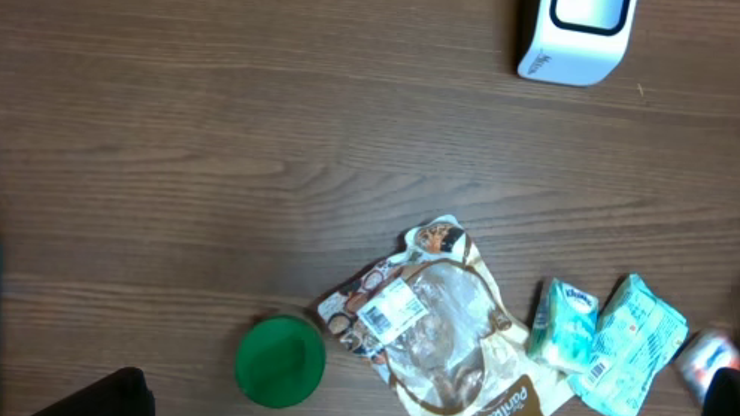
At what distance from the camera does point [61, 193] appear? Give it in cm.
44.0 centimeters
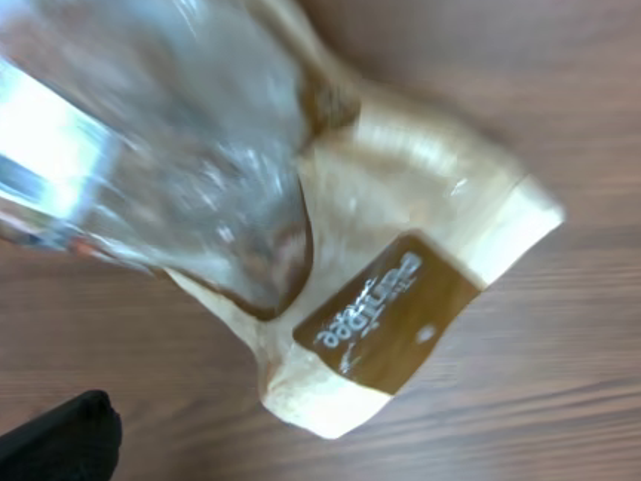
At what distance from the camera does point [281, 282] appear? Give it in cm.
20.4 centimeters
